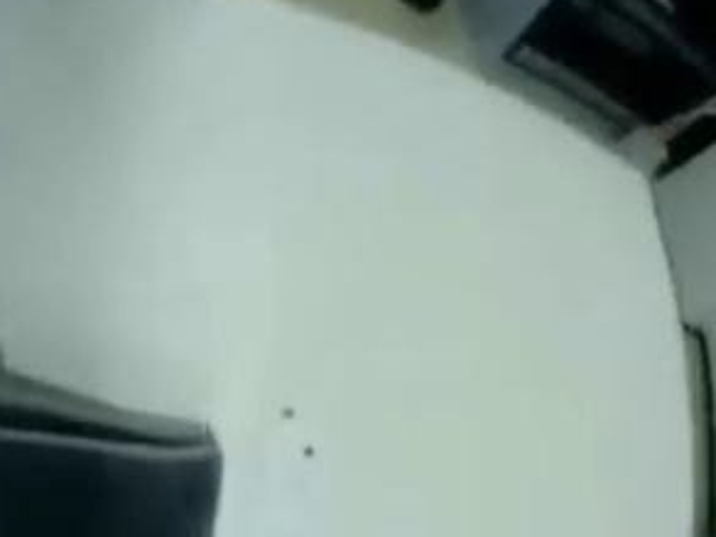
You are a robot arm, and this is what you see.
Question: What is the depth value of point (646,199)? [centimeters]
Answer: 79.8cm.

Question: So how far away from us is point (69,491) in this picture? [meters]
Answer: 0.240m.

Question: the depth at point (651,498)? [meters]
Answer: 0.535m.

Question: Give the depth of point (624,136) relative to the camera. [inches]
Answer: 91.7in.

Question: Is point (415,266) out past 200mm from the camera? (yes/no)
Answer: Yes.

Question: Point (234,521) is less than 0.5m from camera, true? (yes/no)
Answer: Yes.

